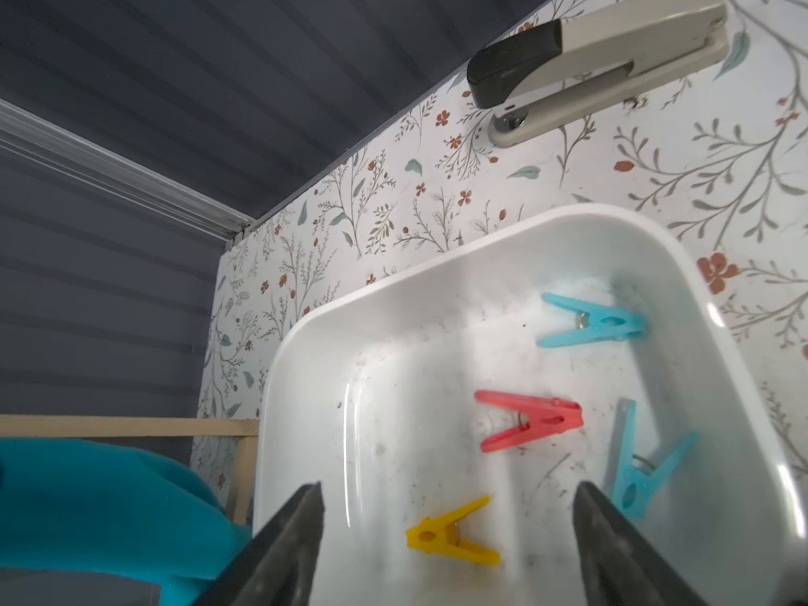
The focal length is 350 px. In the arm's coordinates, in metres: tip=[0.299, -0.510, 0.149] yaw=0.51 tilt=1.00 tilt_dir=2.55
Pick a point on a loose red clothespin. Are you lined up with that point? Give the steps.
Loose red clothespin: pixel (532, 421)
Going straight down, the gripper lands at: (575, 476)
Error right in the image: about -0.018 m
Error up in the image: about 0.026 m
Image right, in the arm's axes = (cos(yaw), sin(yaw)) = (cos(0.51), sin(0.51)) = (0.873, 0.488)
Image up, in the arm's axes = (-sin(yaw), cos(yaw)) = (-0.488, 0.873)
Move = error right * image right + error up * image up = -0.018 * (0.873, 0.488) + 0.026 * (-0.488, 0.873) = (-0.028, 0.014) m
New position = tip + move = (0.299, -0.510) + (-0.028, 0.014) = (0.271, -0.496) m
Length of the move = sqrt((-0.028)^2 + 0.014^2) = 0.031 m
Lined up (within 0.02 m)? 0.031 >= 0.02, so no
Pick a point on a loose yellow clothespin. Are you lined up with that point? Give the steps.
Loose yellow clothespin: pixel (450, 536)
Going straight down, the gripper lands at: (575, 476)
Error right in the image: about -0.071 m
Error up in the image: about -0.030 m
Image right, in the arm's axes = (cos(yaw), sin(yaw)) = (cos(0.51), sin(0.51)) = (0.873, 0.488)
Image up, in the arm's axes = (-sin(yaw), cos(yaw)) = (-0.488, 0.873)
Move = error right * image right + error up * image up = -0.071 * (0.873, 0.488) + (-0.030) * (-0.488, 0.873) = (-0.047, -0.061) m
New position = tip + move = (0.299, -0.510) + (-0.047, -0.061) = (0.252, -0.571) m
Length of the move = sqrt((-0.047)^2 + (-0.061)^2) = 0.077 m
Lined up (within 0.02 m)? 0.077 >= 0.02, so no
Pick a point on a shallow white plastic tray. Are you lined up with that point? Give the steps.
Shallow white plastic tray: pixel (485, 243)
Going straight down, the gripper lands at: (575, 476)
Error right in the image: about -0.013 m
Error up in the image: about 0.104 m
Image right, in the arm's axes = (cos(yaw), sin(yaw)) = (cos(0.51), sin(0.51)) = (0.873, 0.488)
Image up, in the arm's axes = (-sin(yaw), cos(yaw)) = (-0.488, 0.873)
Move = error right * image right + error up * image up = -0.013 * (0.873, 0.488) + 0.104 * (-0.488, 0.873) = (-0.062, 0.084) m
New position = tip + move = (0.299, -0.510) + (-0.062, 0.084) = (0.237, -0.426) m
Length of the move = sqrt((-0.062)^2 + 0.084^2) = 0.104 m
Lined up (within 0.02 m)? 0.104 >= 0.02, so no
